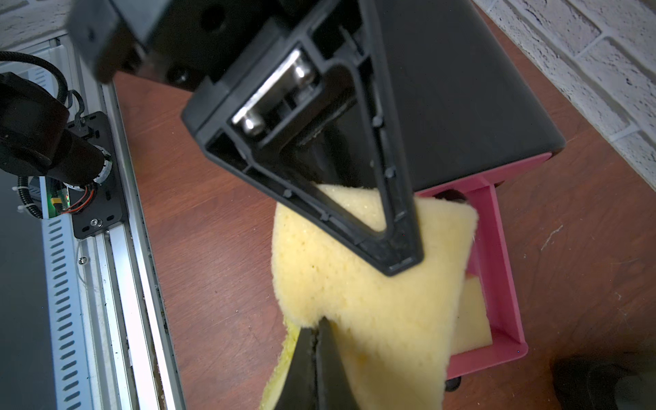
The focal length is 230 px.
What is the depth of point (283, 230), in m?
0.090
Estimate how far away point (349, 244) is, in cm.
8.0
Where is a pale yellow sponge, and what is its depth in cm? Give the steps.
Location: (393, 316)
Opposite edges: (279, 303), (458, 303)
Span in pixels = 458 − 279 = 179 px
Real span ≈ 6.6 cm
Depth = focal length × real span ÷ span in pixels = 230 × 6.6 ÷ 179 = 8.5 cm
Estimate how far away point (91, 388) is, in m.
0.275
